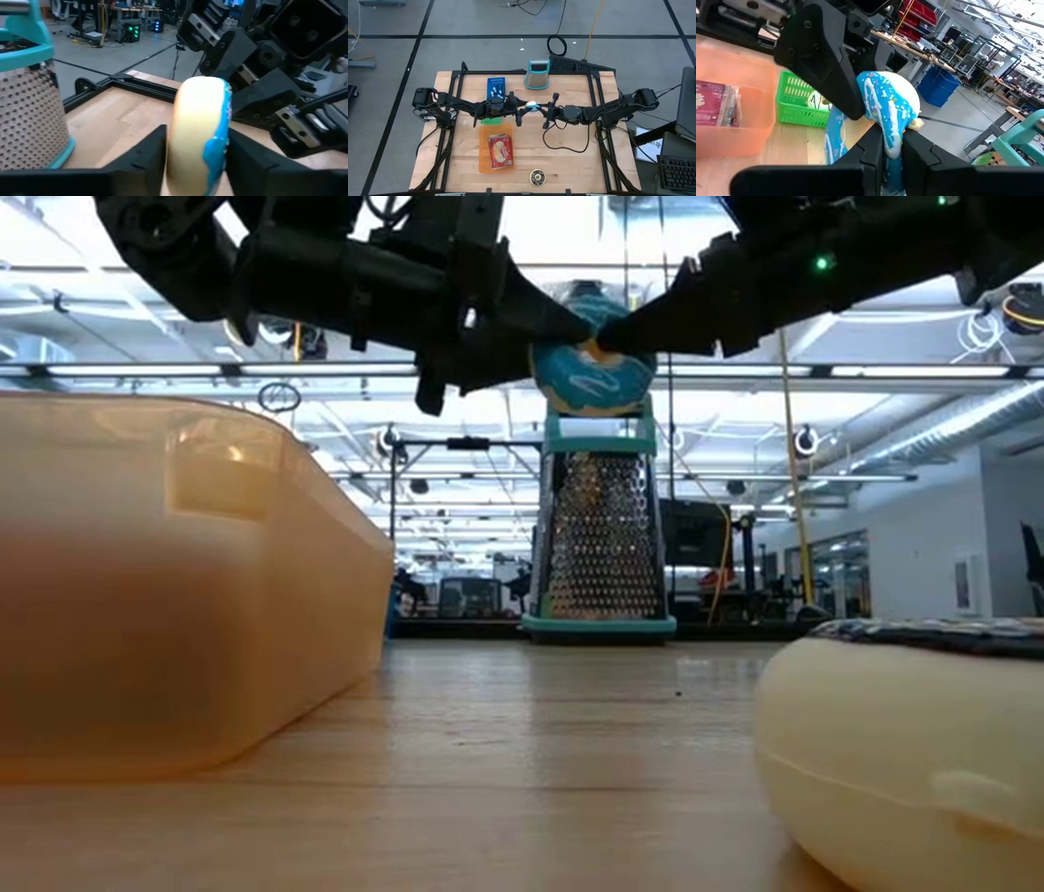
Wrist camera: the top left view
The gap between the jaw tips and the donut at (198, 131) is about 3.0 cm.
